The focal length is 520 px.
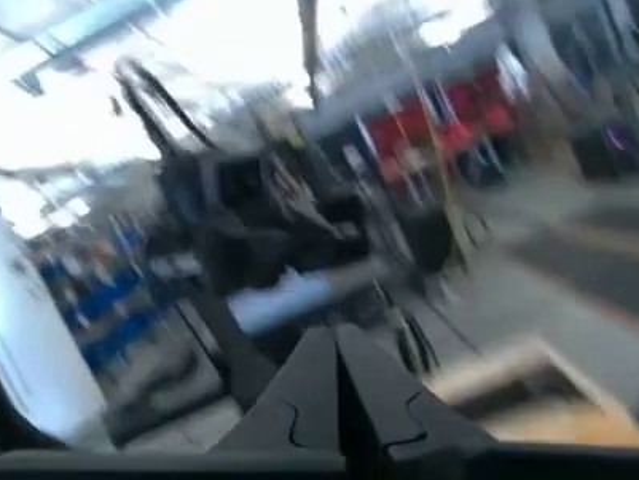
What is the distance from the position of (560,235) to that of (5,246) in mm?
4154

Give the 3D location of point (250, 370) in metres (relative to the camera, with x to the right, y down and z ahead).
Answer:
(-0.097, 0.183, 0.712)

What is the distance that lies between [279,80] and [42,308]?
259.8cm

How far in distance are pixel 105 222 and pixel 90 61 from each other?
3.967ft

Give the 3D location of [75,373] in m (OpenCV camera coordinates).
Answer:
(-1.831, 1.004, 3.695)

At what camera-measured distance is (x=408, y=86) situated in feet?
15.611

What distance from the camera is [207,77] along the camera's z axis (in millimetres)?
4133

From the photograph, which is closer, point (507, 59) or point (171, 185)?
point (171, 185)

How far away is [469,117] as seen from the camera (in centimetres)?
488.0

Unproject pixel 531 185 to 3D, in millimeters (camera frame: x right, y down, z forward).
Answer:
(1968, -500, 5039)

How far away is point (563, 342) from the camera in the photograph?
264.4 cm

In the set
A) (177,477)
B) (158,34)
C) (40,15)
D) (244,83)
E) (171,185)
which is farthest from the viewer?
(244,83)

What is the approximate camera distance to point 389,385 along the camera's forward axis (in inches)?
3.03

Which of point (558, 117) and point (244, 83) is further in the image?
point (558, 117)

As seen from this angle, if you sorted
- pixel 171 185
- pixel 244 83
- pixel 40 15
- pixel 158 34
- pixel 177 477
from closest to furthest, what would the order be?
pixel 177 477, pixel 171 185, pixel 40 15, pixel 158 34, pixel 244 83

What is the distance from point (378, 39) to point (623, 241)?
256.6 centimetres

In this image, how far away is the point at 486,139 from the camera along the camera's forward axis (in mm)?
4947

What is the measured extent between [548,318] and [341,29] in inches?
115.49

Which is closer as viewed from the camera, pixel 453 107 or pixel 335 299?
pixel 335 299

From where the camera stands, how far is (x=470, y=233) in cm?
490.9

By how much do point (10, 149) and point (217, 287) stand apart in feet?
12.662

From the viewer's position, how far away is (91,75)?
3.753 m

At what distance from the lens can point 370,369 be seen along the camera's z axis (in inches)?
3.27
